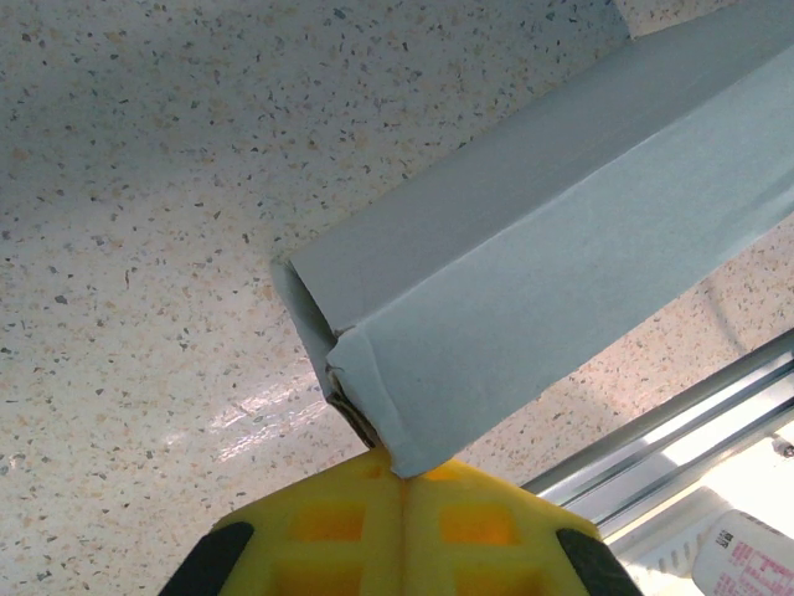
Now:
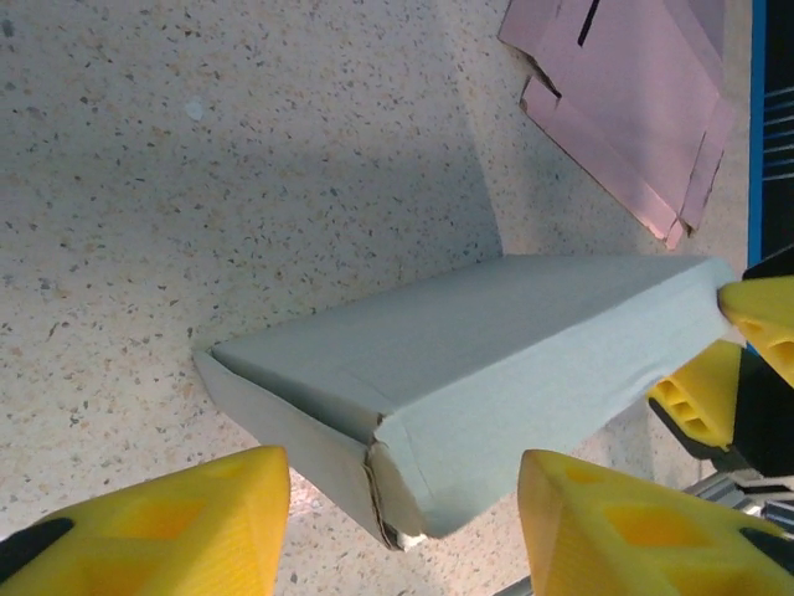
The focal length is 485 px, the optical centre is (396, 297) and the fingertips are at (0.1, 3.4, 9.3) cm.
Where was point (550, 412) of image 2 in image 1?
[609, 273]
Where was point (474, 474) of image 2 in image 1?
[470, 386]
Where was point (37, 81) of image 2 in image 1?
out of view
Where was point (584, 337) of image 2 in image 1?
[679, 141]
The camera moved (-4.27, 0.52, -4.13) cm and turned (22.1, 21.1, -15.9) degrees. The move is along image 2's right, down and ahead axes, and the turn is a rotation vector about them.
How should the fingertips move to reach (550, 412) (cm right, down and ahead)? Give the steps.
Match in image 1: (609, 273)
Lens distortion: small
Corrected for the turn = (609, 273) rotated by (-22.1, -21.1, 15.9) degrees = (398, 496)
Parallax in x = 398 - 550 = -152 px
Pixels from centre = 398 - 396 = 2 px
Depth = (focal length * move right - pixels from centre * move ahead) / parallax = (485 * (-4.27) - 2 * (-4.13)) / (-152) = (-2070.95 - (-8.26)) / (-152) = -2062.69 / (-152) = 13.6 cm
Right of the camera = (x - centre x) * depth / focal length = (550 - 396) * 13.6 / 485 = 4.3 cm
Down from the camera = (y - centre y) * depth / focal length = (412 - 297) * 13.6 / 485 = 3.2 cm
Offset = (right, down, depth) - fingertips = (4.3, 3.2, 13.6) - (0.1, 3.4, 9.3) = (4.2, -0.2, 4.3) cm
Between the fingers? no
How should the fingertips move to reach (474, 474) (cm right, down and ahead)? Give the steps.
Match in image 1: (470, 386)
Lens distortion: small
Corrected for the turn = (470, 386) rotated by (-22.1, -21.1, 15.9) degrees = (223, 605)
Parallax in x = 223 - 474 = -251 px
Pixels from centre = 223 - 396 = -173 px
Depth = (focal length * move right - pixels from centre * move ahead) / parallax = (485 * (-4.27) - (-173) * (-4.13)) / (-251) = (-2070.95 - 714.49) / (-251) = -2785.44 / (-251) = 11.1 cm
Right of the camera = (x - centre x) * depth / focal length = (474 - 396) * 11.1 / 485 = 1.8 cm
Down from the camera = (y - centre y) * depth / focal length = (474 - 297) * 11.1 / 485 = 4.1 cm
Offset = (right, down, depth) - fingertips = (1.8, 4.1, 11.1) - (0.1, 3.4, 9.3) = (1.7, 0.7, 1.8) cm
Between the fingers? maybe
